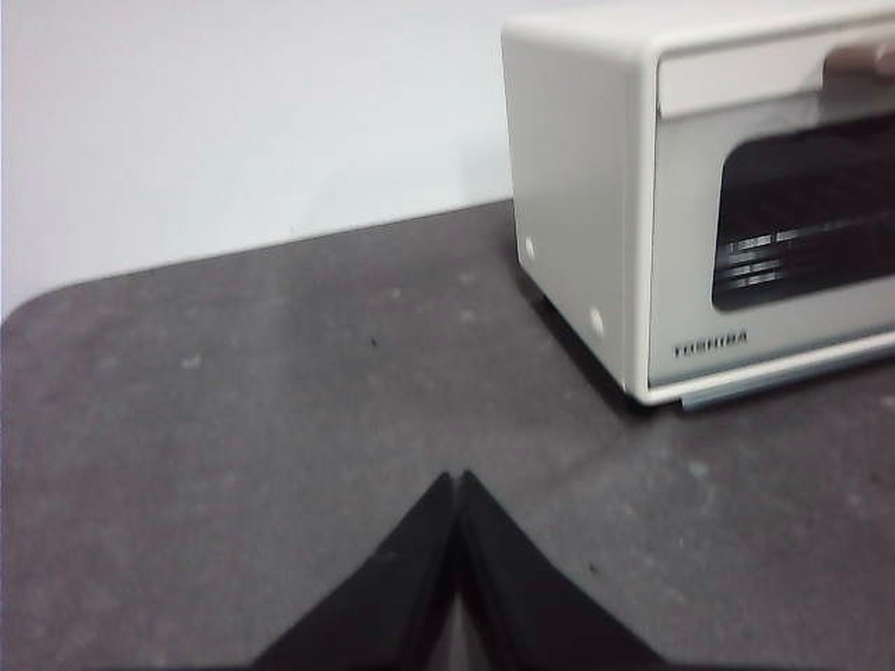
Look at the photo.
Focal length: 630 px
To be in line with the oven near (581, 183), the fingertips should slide 6.4cm to the right.
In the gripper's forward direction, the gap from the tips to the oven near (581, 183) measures 24.1cm.
